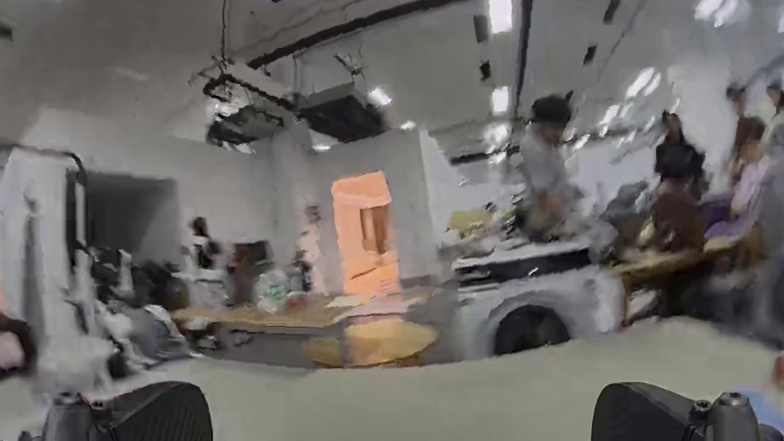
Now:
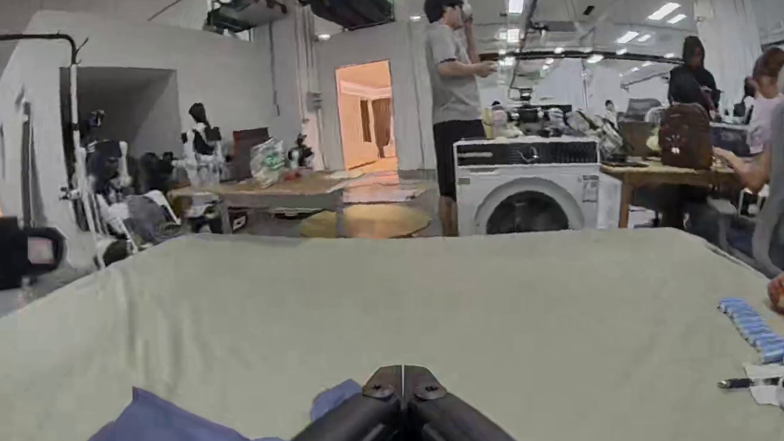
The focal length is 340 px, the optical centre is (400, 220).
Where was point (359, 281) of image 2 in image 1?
[371, 419]
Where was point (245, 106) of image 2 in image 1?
[245, 218]
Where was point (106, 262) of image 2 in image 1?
[109, 377]
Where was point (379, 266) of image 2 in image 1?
[389, 401]
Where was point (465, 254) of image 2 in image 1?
[473, 381]
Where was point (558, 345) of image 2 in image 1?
out of view
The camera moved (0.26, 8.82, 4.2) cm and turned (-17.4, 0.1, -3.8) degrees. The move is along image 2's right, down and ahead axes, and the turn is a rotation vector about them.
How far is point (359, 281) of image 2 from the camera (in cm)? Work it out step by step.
Match in image 1: (371, 419)
Lens distortion: too large to triangulate
Depth ≈ 78.1 cm
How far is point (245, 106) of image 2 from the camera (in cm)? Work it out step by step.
Match in image 1: (245, 218)
Lens distortion: too large to triangulate
Depth ≈ 533.4 cm
